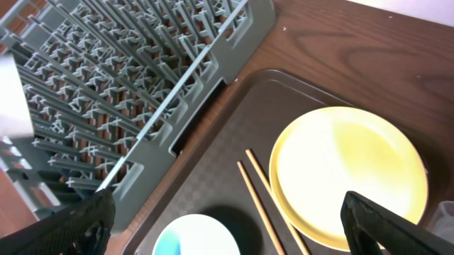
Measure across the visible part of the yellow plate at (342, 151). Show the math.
Actual size ≈ 18.4 cm
Edge pixels: (278, 201), (413, 148)
Size in pixels = √((413 − 278)² + (201 − 148)²) = 145 px
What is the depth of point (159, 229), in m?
0.355
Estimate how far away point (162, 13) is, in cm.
48.3
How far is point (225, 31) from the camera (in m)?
0.330
